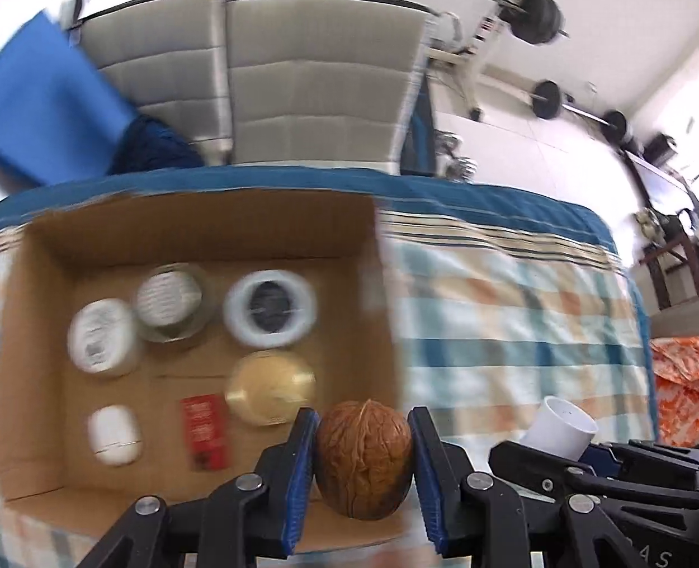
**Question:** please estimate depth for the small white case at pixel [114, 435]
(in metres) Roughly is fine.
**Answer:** 0.24

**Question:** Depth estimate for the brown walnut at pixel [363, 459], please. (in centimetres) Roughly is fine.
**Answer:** 9

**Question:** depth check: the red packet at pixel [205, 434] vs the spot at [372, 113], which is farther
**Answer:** spot at [372, 113]

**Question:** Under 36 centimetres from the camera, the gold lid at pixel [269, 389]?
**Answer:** Yes

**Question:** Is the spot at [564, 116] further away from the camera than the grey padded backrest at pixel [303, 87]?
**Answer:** Yes

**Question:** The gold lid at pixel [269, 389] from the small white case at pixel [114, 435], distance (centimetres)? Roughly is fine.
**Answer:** 16

